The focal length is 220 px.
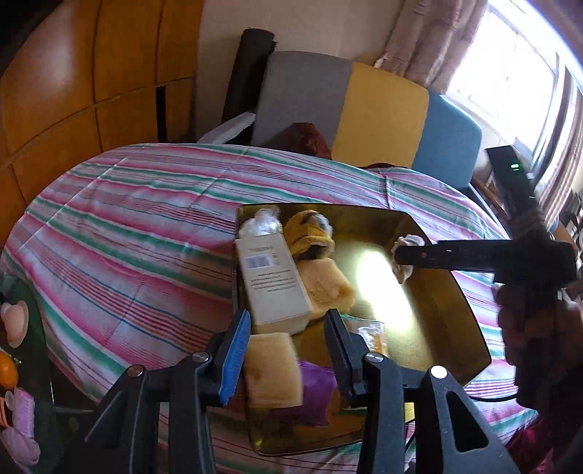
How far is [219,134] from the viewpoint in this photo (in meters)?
0.64

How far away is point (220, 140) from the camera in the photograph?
0.64 m

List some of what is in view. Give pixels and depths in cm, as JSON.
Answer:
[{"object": "yellow plush toy", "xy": [310, 233], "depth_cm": 25.0}, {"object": "striped bedspread", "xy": [128, 226], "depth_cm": 29.7}, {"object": "white fluffy wad", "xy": [262, 219], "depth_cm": 27.5}, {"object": "yellow cloth", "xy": [328, 284], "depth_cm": 22.5}, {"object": "shiny gold tray", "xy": [430, 303], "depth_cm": 27.4}, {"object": "white box", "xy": [272, 281], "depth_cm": 20.2}]

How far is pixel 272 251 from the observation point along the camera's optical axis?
22.5cm

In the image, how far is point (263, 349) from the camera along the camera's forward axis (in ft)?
0.48

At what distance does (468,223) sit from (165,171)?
2.510 feet

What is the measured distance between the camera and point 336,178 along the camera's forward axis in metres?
0.47

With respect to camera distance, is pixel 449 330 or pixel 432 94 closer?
pixel 449 330

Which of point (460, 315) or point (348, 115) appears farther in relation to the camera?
point (348, 115)

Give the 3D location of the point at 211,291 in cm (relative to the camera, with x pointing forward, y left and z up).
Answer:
(24.8, 8.7, -4.3)

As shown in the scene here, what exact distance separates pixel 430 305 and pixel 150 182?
54.8 centimetres

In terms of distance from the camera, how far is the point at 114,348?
0.564 ft

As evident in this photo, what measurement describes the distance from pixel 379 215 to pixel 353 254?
79 millimetres

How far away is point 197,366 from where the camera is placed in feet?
0.23

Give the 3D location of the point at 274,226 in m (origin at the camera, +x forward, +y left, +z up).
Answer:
(0.274, 0.014, 0.034)

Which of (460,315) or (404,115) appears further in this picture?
(404,115)

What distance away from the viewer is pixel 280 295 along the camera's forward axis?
0.19 m

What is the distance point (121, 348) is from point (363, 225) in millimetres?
369
